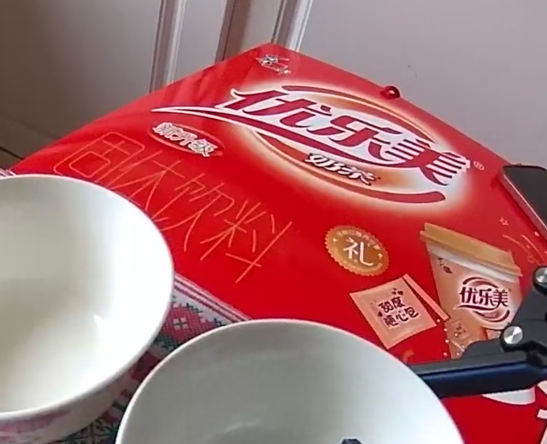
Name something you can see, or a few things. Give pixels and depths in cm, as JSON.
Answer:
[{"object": "red box", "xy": [313, 201], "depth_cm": 34.0}]

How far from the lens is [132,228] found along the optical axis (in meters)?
0.197

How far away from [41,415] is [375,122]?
1.253 ft

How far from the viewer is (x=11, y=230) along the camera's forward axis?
0.650 feet

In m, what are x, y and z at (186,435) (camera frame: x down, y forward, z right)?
(0.066, 0.154, -0.027)

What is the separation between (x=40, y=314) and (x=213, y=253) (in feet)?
0.338

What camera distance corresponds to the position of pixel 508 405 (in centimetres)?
26.0

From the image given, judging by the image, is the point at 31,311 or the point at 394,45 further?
the point at 394,45

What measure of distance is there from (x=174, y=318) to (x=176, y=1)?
548mm

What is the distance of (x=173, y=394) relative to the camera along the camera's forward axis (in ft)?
0.489

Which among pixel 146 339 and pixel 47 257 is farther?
pixel 47 257

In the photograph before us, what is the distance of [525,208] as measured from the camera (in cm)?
41.2

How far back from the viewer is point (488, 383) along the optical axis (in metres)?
0.166

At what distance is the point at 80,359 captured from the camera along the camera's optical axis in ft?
0.662

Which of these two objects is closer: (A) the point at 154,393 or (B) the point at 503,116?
(A) the point at 154,393

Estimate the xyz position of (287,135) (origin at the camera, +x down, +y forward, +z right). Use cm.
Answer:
(-6.5, 39.2, 1.1)

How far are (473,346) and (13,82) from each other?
0.938 meters

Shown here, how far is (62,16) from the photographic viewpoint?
2.443 feet
